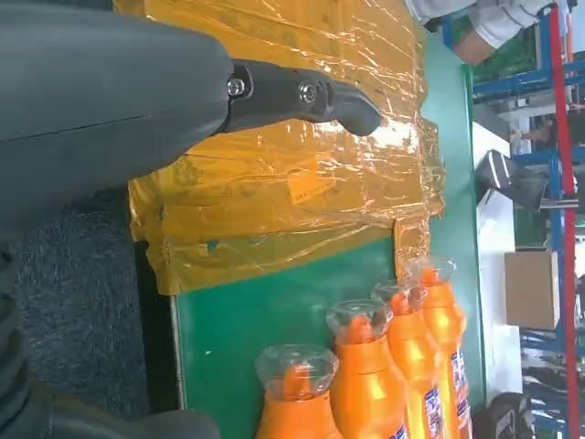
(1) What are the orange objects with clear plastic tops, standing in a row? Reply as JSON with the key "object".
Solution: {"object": "bottles"}
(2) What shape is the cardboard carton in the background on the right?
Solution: Rectangular, like a box
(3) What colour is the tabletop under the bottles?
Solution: The tabletop is green.
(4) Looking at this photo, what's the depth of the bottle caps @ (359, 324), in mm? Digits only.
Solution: 350
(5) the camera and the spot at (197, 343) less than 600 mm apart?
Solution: yes
